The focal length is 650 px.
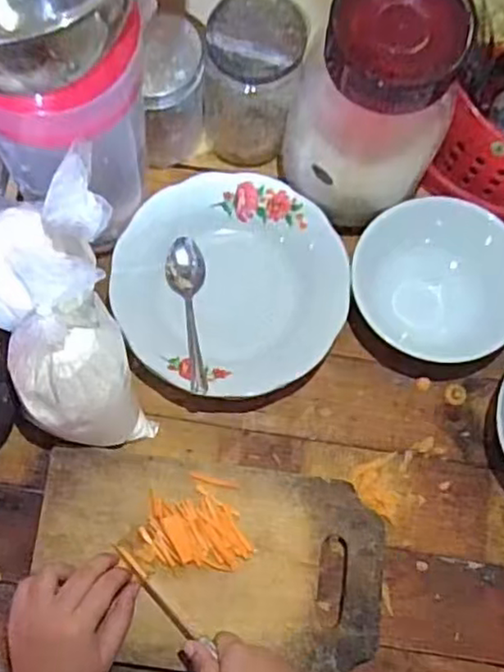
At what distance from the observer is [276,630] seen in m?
0.520

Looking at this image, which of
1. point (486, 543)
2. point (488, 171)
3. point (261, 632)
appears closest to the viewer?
point (261, 632)

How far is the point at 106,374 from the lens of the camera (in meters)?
0.509

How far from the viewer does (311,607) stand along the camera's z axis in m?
0.531

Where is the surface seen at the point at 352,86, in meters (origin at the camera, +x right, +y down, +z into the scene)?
(0.073, -0.179, 0.531)

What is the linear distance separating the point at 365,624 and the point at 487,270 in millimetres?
336

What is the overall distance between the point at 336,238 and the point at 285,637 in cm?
35.1

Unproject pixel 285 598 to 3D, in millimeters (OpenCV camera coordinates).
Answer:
(29, 225, 533)

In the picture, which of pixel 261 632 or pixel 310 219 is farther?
pixel 310 219

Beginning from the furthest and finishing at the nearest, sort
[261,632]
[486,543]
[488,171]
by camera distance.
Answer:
1. [488,171]
2. [486,543]
3. [261,632]

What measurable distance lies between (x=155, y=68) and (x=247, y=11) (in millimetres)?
87

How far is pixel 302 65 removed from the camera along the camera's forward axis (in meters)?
0.585

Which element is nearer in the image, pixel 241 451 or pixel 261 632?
pixel 261 632

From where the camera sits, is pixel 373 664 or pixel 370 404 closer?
pixel 373 664

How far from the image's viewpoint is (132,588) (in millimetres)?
518

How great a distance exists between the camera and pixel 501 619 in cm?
55.7

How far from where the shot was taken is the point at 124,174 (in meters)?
0.579

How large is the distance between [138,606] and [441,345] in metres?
0.374

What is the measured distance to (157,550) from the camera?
21.12 inches

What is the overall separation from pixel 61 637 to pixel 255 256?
0.370 metres

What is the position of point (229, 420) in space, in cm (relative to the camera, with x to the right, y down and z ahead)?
(-2.2, 8.2, 60.9)

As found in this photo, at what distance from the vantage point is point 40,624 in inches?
18.06

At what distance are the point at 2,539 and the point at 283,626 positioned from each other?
0.258 m
